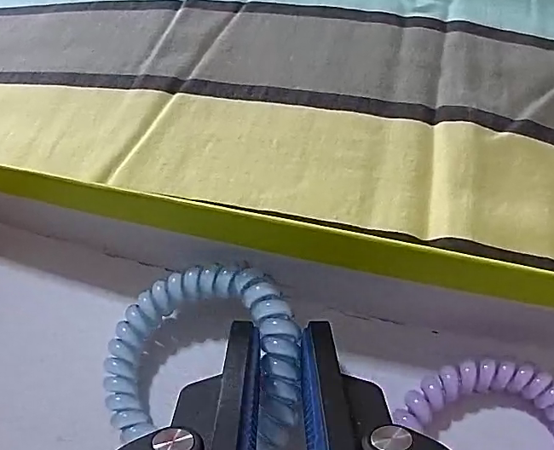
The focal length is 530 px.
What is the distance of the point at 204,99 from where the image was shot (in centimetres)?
18.6

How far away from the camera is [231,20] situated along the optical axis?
209mm

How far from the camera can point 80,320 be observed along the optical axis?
0.142m

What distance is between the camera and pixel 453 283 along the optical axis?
11.4 centimetres

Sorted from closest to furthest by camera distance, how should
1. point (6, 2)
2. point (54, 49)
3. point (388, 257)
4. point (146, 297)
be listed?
point (388, 257), point (146, 297), point (54, 49), point (6, 2)

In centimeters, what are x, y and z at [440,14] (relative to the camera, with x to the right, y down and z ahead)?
(6.8, -8.7, 19.8)

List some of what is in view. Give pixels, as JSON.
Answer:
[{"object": "blue coil bracelet", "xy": [194, 318]}]

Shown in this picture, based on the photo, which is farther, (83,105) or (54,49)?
(54,49)

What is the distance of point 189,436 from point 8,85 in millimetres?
192

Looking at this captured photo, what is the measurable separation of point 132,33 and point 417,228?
0.148 meters

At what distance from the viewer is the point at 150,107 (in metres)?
0.187

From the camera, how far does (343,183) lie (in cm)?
16.1

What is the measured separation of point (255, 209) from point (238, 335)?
54 millimetres

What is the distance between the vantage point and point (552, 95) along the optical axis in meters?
0.170

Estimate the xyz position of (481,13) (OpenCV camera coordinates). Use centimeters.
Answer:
(8.6, -8.8, 19.6)

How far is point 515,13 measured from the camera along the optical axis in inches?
7.67

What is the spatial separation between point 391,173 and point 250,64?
72mm

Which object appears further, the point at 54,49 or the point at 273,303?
the point at 54,49
